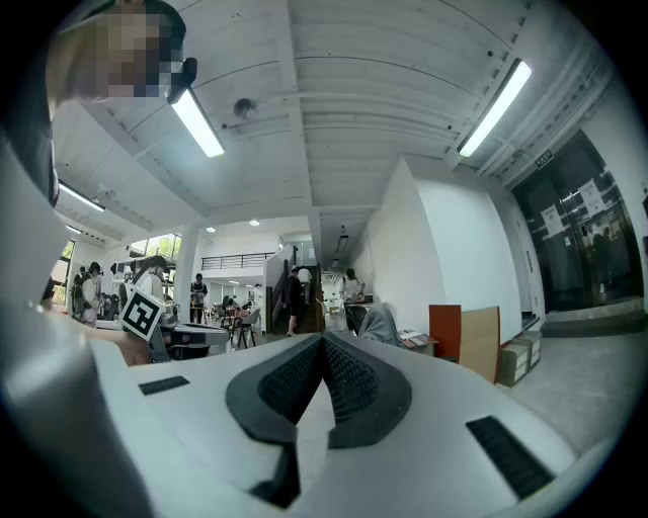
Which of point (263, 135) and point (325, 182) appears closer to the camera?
point (263, 135)

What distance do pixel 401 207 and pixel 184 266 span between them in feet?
12.031

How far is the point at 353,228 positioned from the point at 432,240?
255.4cm

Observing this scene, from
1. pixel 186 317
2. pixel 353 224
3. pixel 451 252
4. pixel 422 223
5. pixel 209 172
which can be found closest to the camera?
pixel 451 252

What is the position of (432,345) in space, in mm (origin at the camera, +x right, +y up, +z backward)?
(1027, -820, -1122)

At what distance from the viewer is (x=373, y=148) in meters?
1.625

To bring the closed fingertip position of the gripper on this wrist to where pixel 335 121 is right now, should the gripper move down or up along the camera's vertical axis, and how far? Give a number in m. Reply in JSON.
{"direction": "up", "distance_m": 1.483}

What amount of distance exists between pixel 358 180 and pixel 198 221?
2.993 metres

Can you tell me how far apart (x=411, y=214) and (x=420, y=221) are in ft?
0.658

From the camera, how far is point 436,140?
1373 millimetres

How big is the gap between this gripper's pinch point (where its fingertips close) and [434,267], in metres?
1.667

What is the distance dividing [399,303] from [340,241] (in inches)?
81.69

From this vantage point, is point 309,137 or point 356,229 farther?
point 356,229

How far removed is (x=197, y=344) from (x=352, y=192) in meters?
2.735

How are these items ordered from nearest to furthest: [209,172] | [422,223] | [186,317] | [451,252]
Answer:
[451,252], [422,223], [209,172], [186,317]

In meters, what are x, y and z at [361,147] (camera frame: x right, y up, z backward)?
(0.487, 1.367, -1.616)

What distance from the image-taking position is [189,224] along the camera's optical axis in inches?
93.63

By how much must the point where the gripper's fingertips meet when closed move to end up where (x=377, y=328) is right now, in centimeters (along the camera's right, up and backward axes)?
(26.0, -27.6, -54.2)

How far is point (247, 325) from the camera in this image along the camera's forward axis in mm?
2439

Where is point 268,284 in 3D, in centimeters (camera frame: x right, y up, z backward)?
(-155.3, -78.9, -424.2)

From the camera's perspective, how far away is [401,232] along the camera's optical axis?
6.470 feet

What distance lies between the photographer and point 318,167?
1.929 m

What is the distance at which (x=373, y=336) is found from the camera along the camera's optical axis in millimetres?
620

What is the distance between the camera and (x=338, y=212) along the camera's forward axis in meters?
3.095

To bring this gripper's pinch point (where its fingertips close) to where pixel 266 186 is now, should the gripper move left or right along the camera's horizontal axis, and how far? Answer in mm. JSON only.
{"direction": "left", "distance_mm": 866}

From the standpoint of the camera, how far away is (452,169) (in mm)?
1552

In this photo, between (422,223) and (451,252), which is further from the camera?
(422,223)
